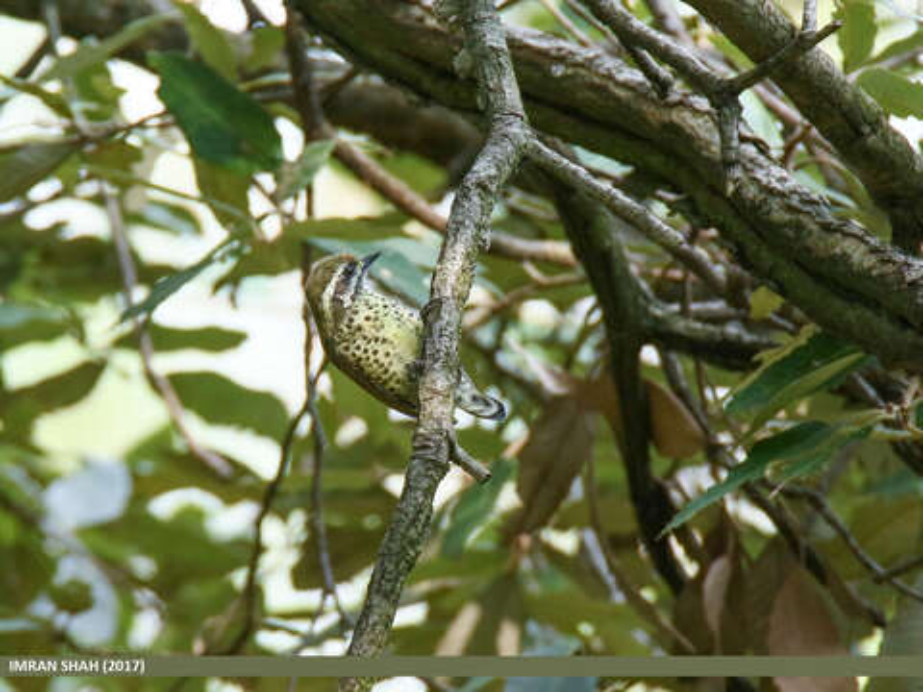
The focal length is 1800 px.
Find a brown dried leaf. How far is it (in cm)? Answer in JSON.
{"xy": [552, 460], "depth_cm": 84.6}
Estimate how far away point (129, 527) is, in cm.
122.3
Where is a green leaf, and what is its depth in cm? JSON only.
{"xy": [758, 466], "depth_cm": 68.1}
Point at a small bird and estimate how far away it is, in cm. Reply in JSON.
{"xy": [377, 337], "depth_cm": 61.7}
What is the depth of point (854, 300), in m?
0.661
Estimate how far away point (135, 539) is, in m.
1.205
